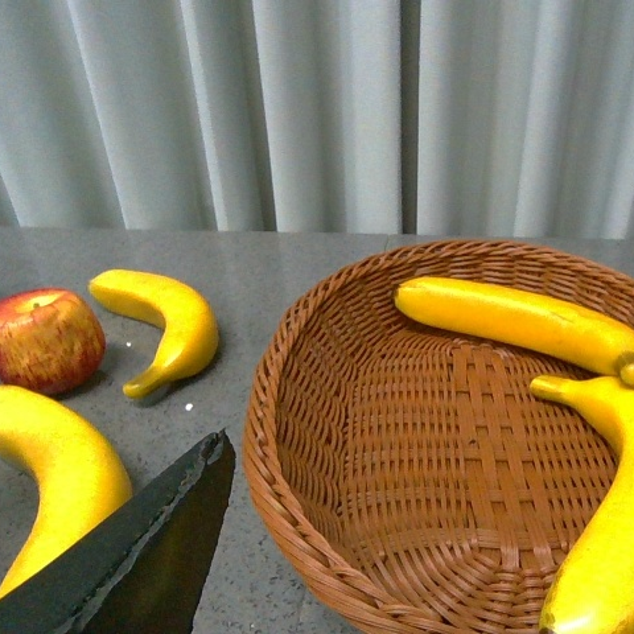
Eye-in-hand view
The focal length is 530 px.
Q: What's the distance between the gripper's fingertips and the wicker basket seen at (361, 396)?
(A) 87 cm
(B) 25 cm
(C) 13 cm
(D) 46 cm
A: (B) 25 cm
